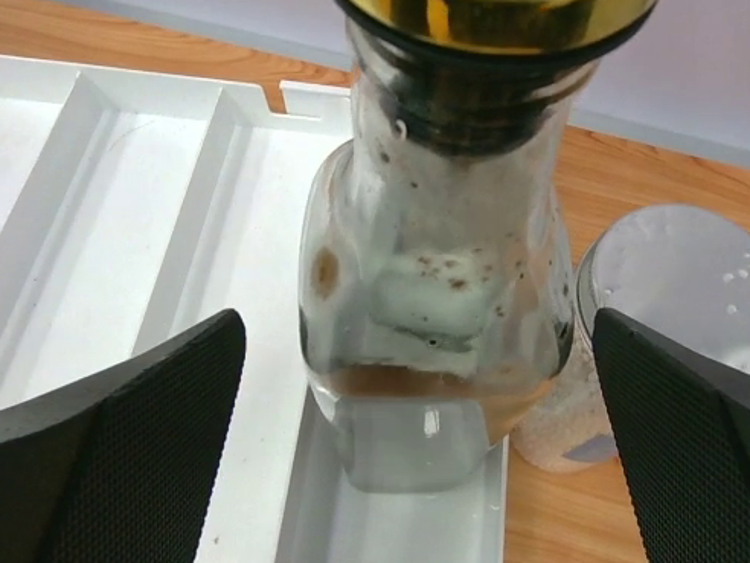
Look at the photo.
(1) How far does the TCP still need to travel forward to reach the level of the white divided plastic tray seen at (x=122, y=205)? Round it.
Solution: 15 centimetres.
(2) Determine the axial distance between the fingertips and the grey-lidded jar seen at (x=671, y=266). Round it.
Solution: 2 centimetres.
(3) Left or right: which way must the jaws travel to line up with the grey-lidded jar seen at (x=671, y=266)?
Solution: Right.
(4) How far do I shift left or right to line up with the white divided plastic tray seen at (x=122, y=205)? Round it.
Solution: Left by 17 centimetres.
